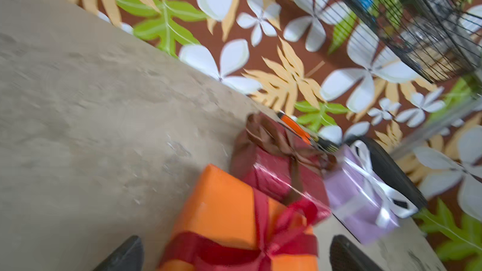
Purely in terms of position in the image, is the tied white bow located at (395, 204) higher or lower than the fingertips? Higher
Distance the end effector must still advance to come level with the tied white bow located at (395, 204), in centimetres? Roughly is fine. Around 22 cm
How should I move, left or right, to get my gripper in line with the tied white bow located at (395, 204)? Right
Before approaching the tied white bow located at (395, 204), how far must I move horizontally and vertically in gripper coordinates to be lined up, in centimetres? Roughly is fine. 29 cm right and 19 cm down
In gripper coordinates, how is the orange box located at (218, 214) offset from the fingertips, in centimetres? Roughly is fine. 2 cm left, 5 cm down and 6 cm forward
